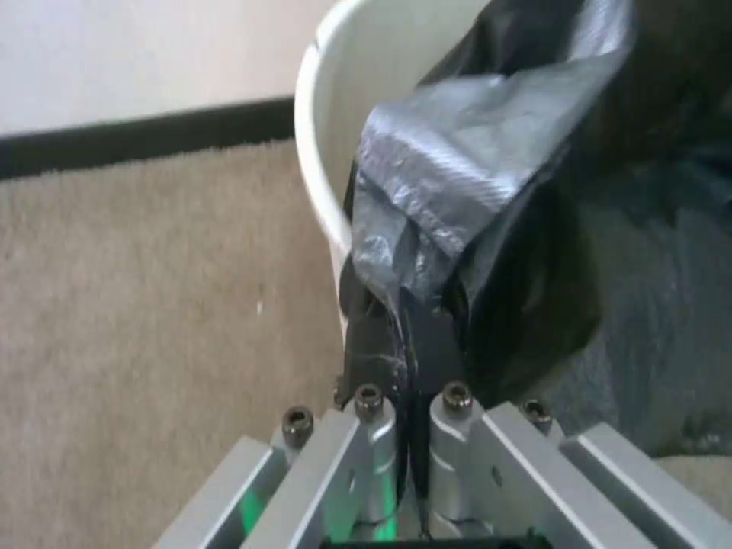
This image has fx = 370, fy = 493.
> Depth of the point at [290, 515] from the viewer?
6.8 centimeters
